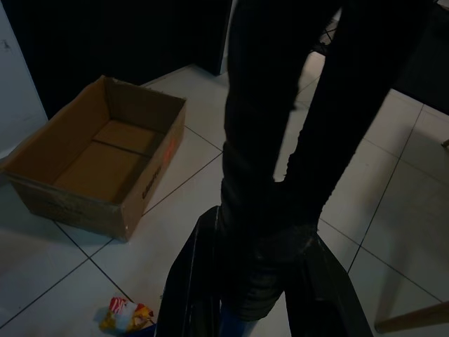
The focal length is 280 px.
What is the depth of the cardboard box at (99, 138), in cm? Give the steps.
Physical span ≈ 47.3 cm
Edges: (57, 220), (128, 84)
Span in pixels = √((128 − 57)² + (220 − 84)²) = 153 px
Depth = focal length × physical span ÷ span in pixels = 280 × 47.3 ÷ 153 = 86.6 cm
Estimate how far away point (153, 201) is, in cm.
87.7
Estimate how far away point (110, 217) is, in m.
0.699
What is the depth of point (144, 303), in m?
0.697
